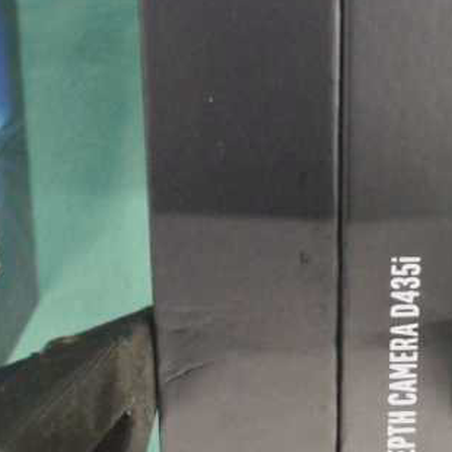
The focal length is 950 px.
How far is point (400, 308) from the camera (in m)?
0.147
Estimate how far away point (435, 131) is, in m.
0.138
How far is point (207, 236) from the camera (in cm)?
14.3
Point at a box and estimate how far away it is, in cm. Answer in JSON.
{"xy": [239, 12], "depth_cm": 13.2}
